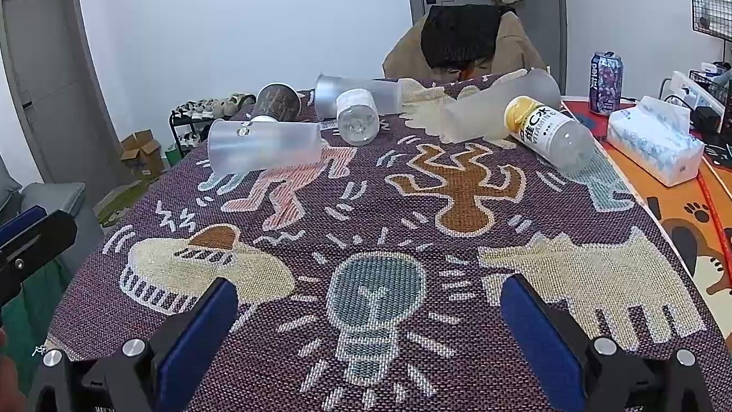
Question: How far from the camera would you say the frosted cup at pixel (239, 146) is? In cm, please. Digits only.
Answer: 43.8

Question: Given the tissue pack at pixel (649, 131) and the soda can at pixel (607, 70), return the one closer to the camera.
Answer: tissue pack

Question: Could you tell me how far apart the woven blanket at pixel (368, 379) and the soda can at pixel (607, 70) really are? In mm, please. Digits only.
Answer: 591

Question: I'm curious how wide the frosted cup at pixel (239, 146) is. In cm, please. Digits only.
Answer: 6.8

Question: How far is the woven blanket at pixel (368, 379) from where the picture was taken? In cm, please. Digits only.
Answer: 19.3

